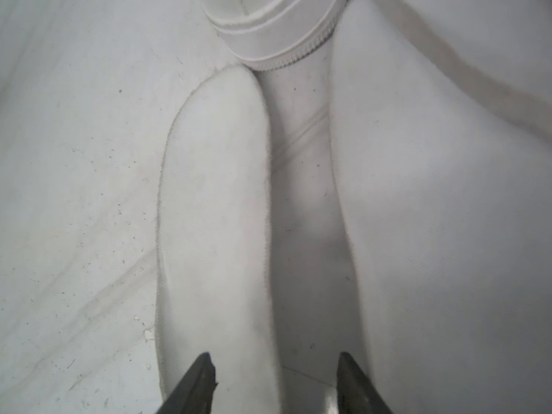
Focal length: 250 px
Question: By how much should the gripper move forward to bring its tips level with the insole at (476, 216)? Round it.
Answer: About 2 centimetres.

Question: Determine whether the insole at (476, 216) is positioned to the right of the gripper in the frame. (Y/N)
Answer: Y.

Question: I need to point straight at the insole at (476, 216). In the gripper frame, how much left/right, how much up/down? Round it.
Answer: Right by 8 centimetres, up by 5 centimetres.

